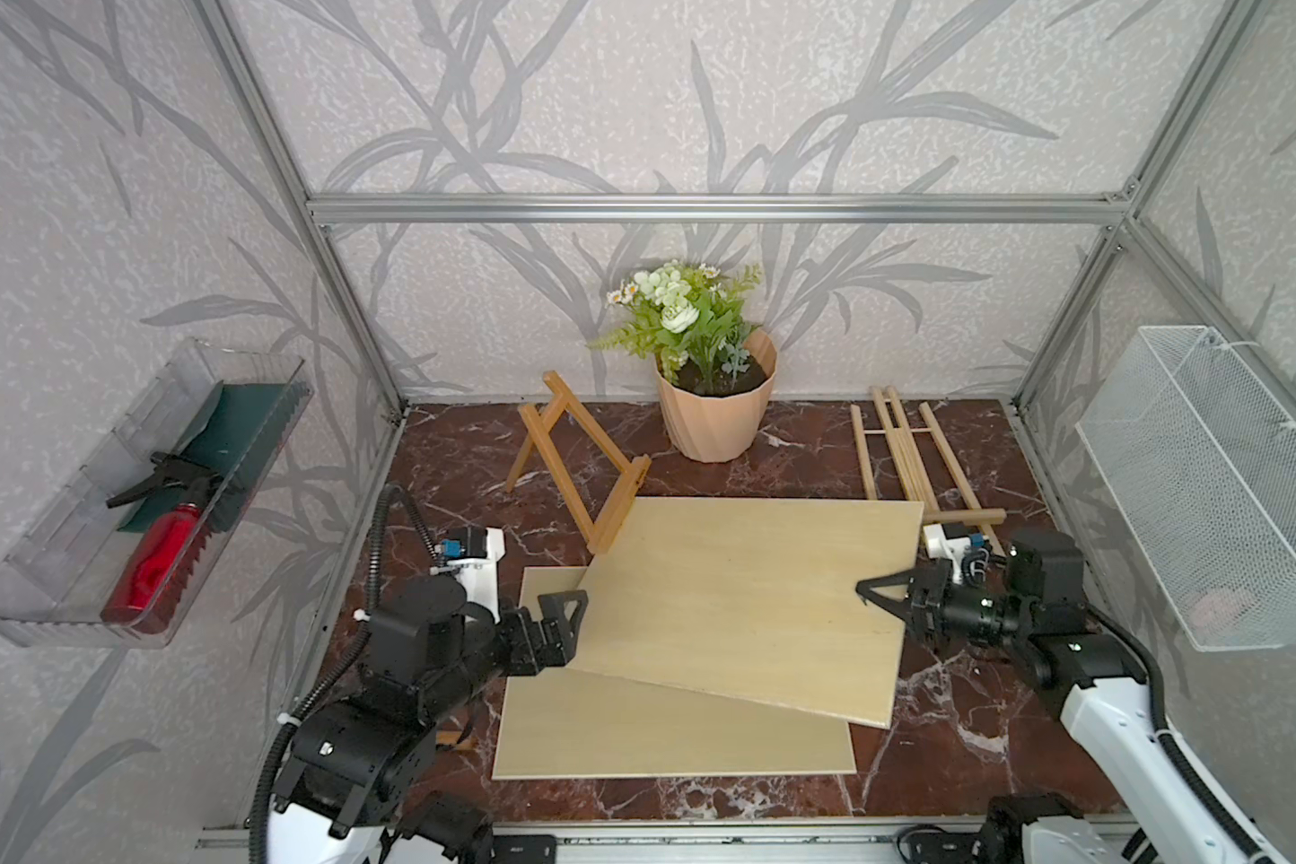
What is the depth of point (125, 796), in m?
0.680
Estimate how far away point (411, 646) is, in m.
0.482
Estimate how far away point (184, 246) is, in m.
0.758
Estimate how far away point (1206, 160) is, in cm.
85.4
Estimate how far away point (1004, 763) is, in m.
0.831
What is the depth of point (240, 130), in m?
0.847
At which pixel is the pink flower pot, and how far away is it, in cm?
(716, 413), 101.3 cm
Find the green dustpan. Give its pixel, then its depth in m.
(248, 432), 0.694 m
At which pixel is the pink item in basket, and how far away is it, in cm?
(1210, 607), 72.7 cm
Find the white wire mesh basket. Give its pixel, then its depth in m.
(1269, 549), 0.616 m
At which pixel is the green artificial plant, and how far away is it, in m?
(687, 316), 0.922 m
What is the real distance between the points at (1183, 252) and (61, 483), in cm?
131.2
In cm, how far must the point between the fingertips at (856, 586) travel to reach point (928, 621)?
9.5
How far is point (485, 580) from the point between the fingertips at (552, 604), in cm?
10.9
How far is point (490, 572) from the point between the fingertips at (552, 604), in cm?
11.0
